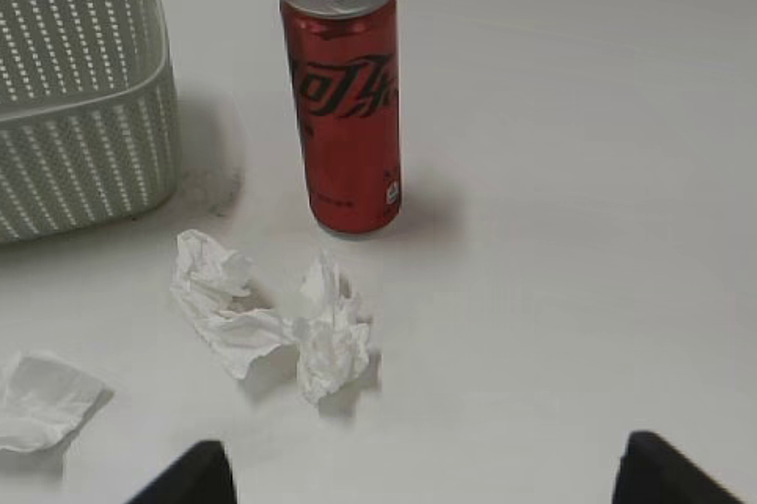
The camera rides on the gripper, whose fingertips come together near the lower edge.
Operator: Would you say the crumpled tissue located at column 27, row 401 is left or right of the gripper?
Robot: From what I can see, left.
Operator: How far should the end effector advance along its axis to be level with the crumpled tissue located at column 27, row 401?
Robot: It's 24.4 cm.
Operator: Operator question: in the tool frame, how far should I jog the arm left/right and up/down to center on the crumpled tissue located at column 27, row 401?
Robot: It's 19.5 cm left and 11.4 cm down.
